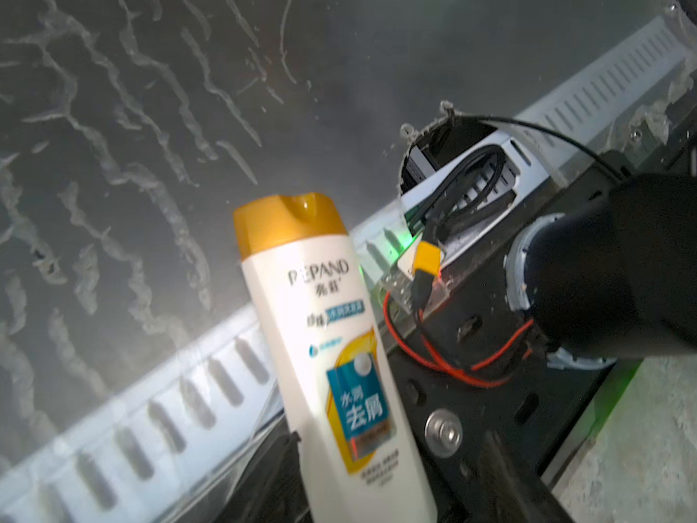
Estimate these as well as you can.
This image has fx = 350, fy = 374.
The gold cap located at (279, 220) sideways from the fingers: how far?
Looks like 4 centimetres to the left.

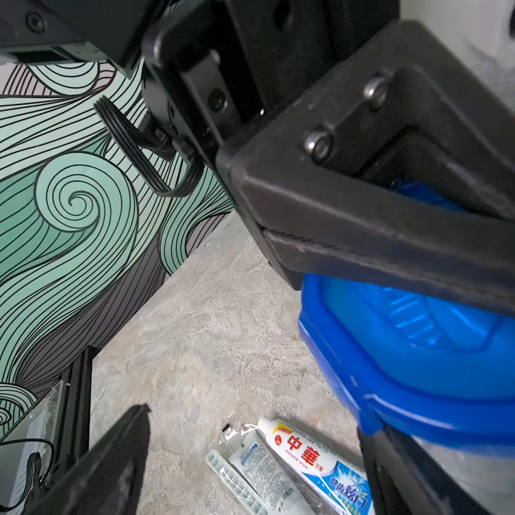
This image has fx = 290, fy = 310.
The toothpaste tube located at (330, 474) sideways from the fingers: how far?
Looks like 5 centimetres to the right.

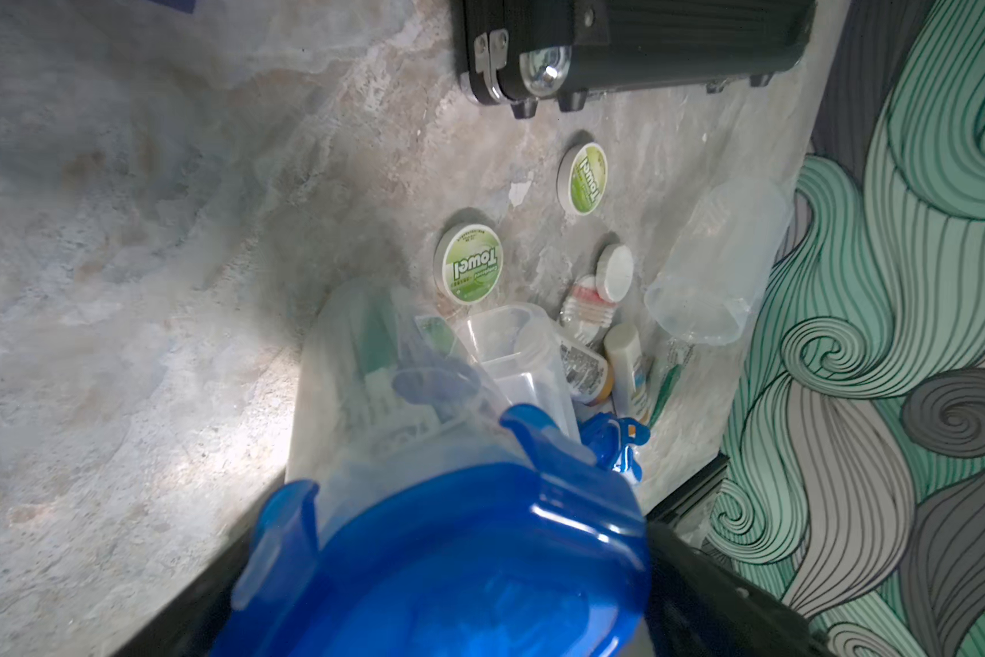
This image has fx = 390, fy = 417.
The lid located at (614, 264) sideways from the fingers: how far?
Looks like 13 centimetres to the right.

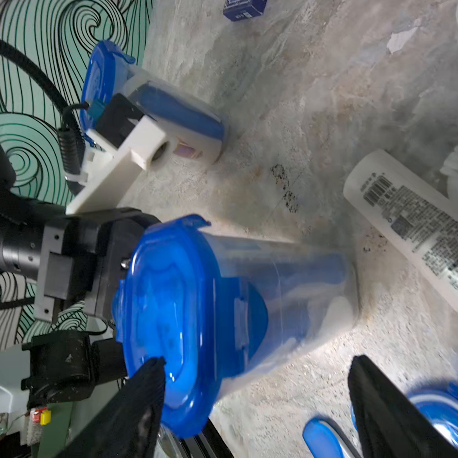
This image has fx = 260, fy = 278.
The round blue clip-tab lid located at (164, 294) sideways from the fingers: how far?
Looks like 4 centimetres to the left.

